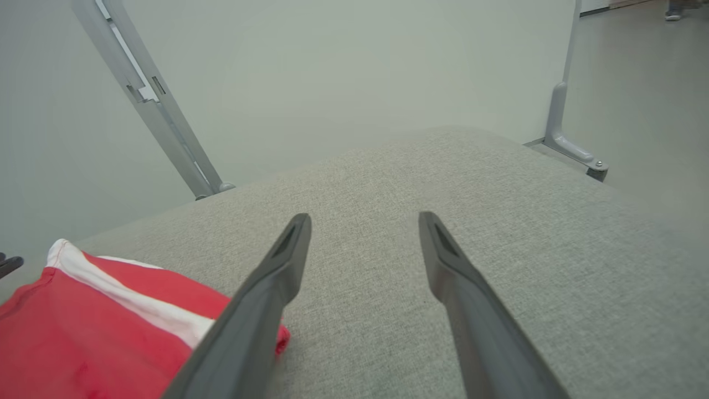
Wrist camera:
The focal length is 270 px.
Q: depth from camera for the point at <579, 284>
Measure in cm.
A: It's 16.3 cm away.
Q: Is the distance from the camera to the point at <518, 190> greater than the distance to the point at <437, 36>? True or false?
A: False.
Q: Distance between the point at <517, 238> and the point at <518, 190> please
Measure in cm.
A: approx 6.3 cm
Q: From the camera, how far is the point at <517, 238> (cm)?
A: The point at <517, 238> sits about 20.2 cm away.
